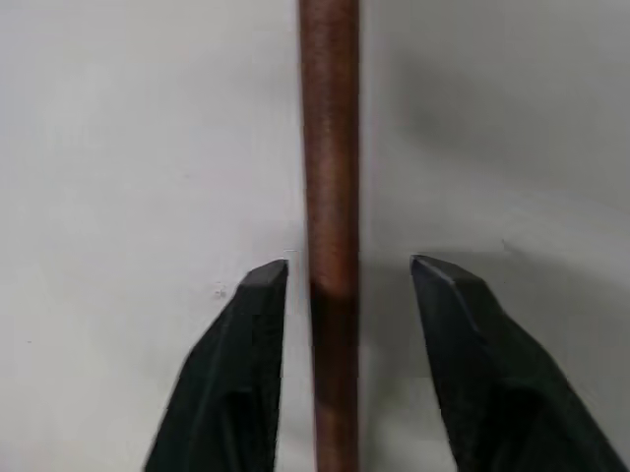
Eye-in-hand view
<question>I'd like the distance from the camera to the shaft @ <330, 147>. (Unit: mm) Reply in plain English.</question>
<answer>About 85 millimeters from the camera.</answer>
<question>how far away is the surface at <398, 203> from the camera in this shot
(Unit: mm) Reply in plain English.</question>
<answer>Roughly 97 millimeters from the viewpoint.</answer>
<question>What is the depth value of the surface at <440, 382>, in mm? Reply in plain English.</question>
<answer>82 millimeters or so.</answer>
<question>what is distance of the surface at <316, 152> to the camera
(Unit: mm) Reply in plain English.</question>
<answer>Depth: 86 millimeters.</answer>
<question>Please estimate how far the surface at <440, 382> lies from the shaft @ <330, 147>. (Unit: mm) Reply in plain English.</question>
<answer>Roughly 56 millimeters.</answer>
